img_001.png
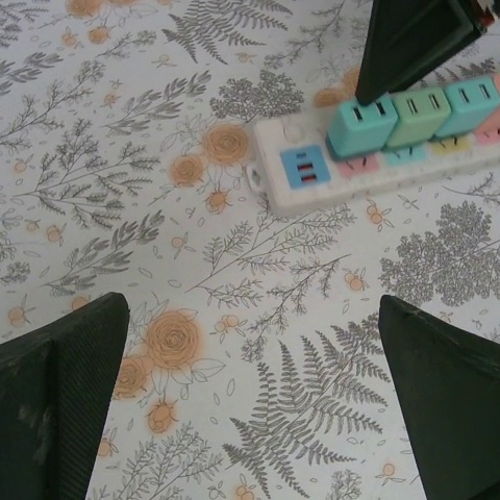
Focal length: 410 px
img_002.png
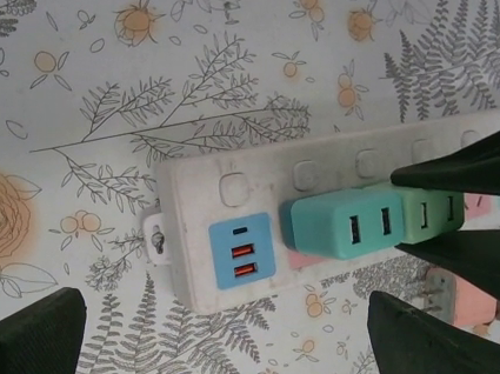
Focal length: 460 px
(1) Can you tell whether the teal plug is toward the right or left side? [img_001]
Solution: right
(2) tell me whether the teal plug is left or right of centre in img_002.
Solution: right
